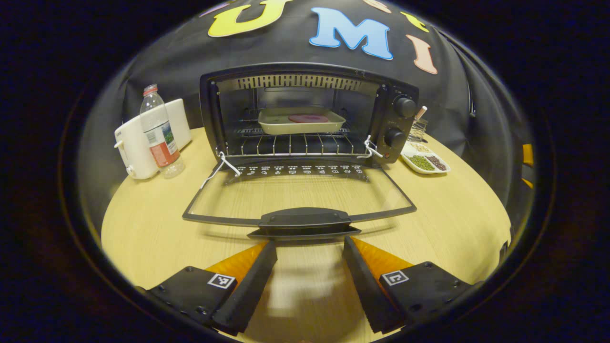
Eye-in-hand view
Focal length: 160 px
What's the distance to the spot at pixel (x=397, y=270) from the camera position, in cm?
approx. 6.3 cm
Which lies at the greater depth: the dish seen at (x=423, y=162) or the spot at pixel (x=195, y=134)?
the spot at pixel (x=195, y=134)
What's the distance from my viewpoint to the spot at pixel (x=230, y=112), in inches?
approx. 9.7 in
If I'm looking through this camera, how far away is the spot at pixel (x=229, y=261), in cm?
approx. 9.1 cm
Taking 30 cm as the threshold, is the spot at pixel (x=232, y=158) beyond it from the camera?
no
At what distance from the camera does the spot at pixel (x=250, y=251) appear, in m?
approx. 0.114 m
